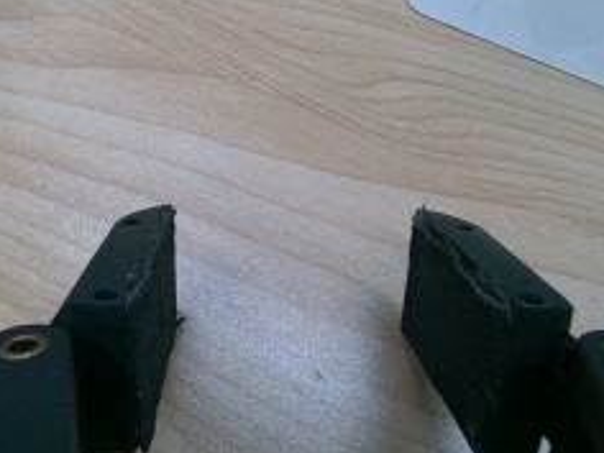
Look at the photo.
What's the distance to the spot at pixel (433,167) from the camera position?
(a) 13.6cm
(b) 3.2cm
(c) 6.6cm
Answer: a
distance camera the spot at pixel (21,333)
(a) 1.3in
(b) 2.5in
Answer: b
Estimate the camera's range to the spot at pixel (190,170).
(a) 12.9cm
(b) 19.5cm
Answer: a
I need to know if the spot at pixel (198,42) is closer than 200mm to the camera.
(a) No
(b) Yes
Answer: b
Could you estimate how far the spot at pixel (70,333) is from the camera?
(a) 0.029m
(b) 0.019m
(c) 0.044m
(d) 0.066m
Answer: d
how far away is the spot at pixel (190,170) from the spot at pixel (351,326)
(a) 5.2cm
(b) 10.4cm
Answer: a
